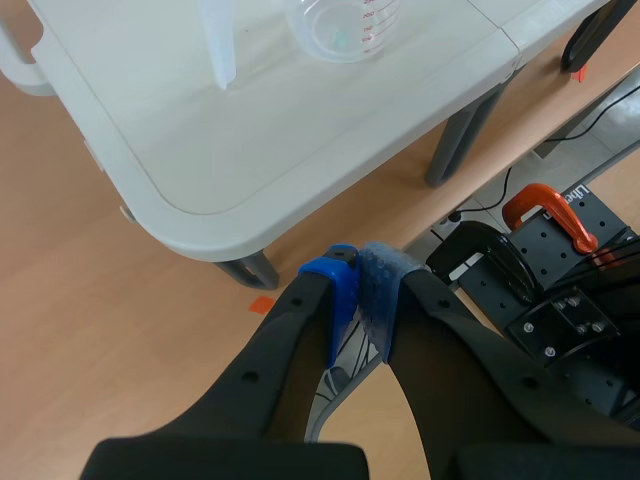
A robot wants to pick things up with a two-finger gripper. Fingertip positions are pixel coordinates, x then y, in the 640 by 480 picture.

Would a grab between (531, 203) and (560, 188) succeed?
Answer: Yes

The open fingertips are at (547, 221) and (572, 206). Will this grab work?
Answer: Yes

